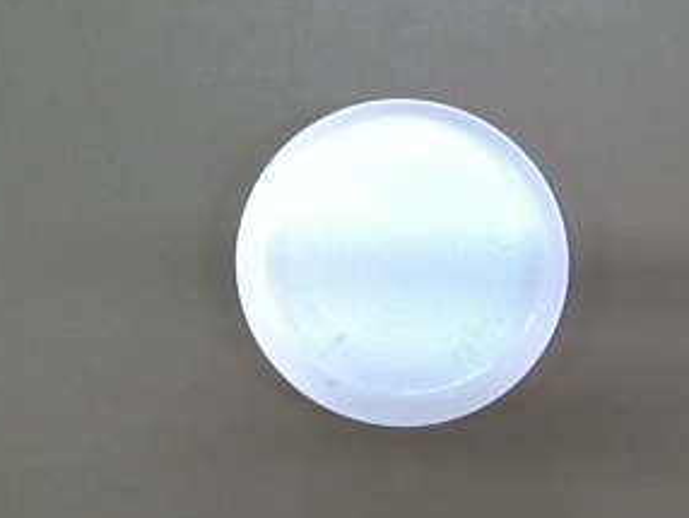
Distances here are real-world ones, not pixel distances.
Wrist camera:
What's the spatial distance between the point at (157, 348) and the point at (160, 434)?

0.053 meters

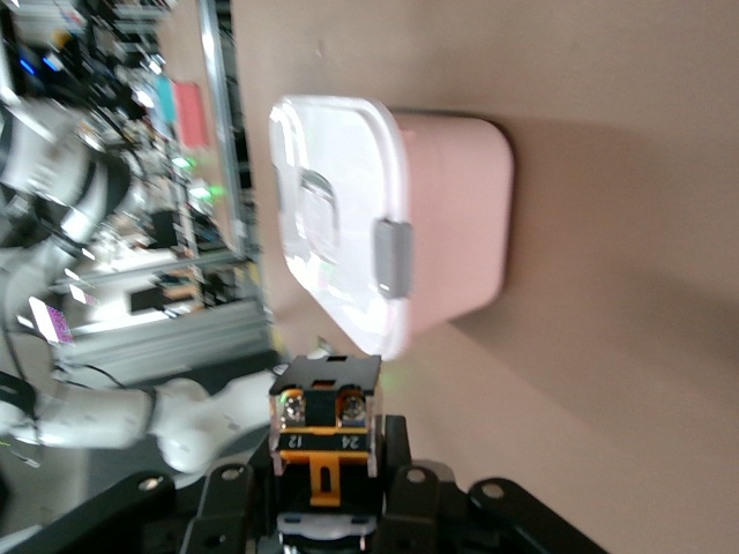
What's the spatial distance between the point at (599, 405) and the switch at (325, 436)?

0.344 meters

